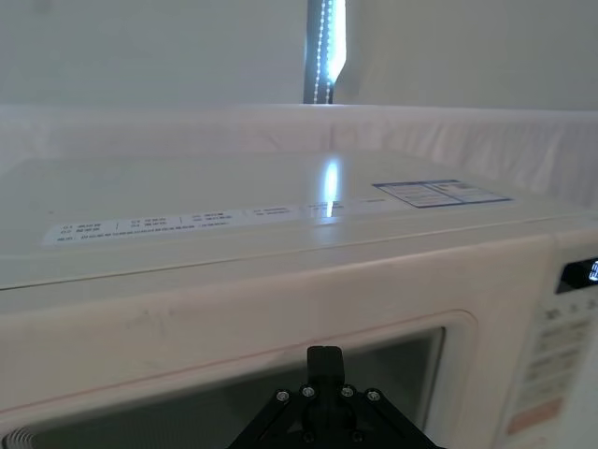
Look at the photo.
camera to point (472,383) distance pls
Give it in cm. 25
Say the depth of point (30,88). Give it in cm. 56
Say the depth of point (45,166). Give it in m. 0.36
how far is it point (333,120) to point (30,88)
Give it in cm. 46
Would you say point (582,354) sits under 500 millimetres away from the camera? yes
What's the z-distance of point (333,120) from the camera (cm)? 52
